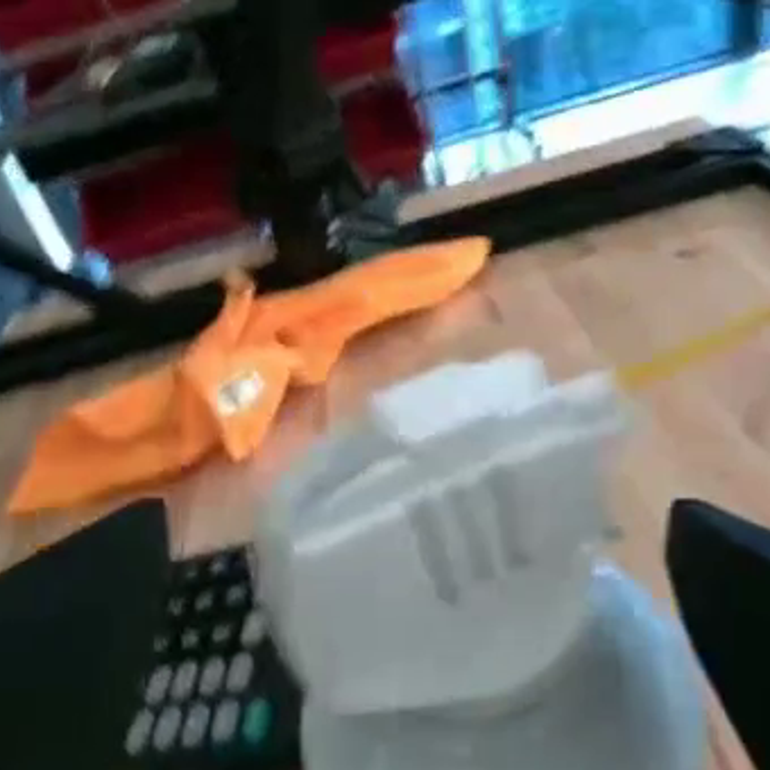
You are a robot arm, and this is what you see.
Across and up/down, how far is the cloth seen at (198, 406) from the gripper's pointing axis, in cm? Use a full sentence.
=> The alignment correction needed for the cloth seen at (198, 406) in the gripper's frame is 11.6 centimeters left and 10.8 centimeters down.
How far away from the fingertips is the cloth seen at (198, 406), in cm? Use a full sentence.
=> The Euclidean distance from the gripper fingertips to the cloth seen at (198, 406) is 37.5 centimeters.
